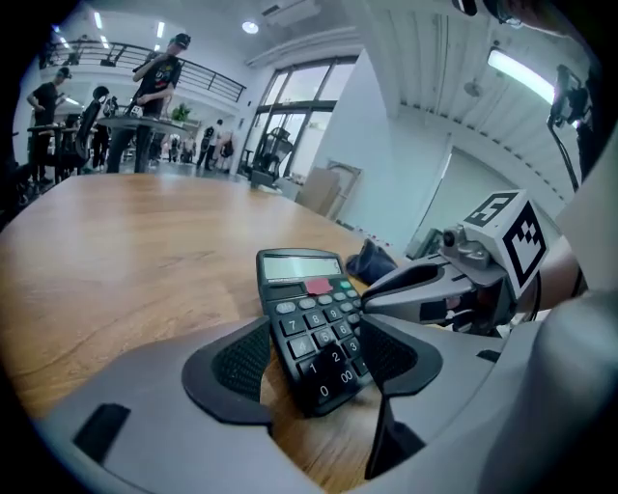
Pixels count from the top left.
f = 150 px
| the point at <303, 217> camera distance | 54 cm |
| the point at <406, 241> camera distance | 220 cm |
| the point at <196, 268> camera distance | 14 cm |
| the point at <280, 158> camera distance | 206 cm |
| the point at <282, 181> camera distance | 269 cm |
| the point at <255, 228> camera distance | 30 cm |
